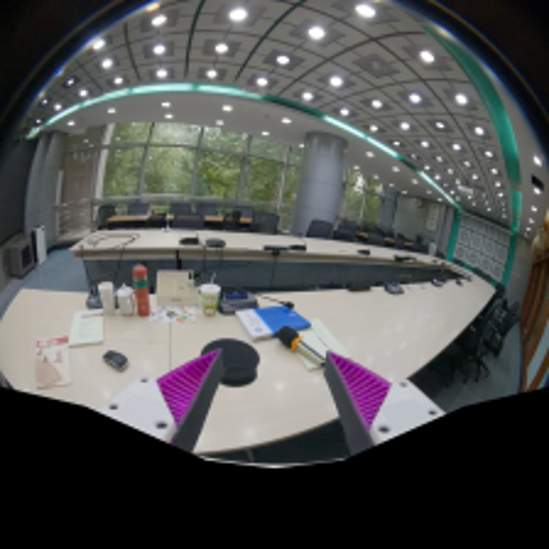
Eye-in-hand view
Where in the image can you see a red can?
=> [143, 278]
Can you see the pale table? Return a boolean.
=> True
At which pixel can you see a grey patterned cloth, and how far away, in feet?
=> I don't see a grey patterned cloth.
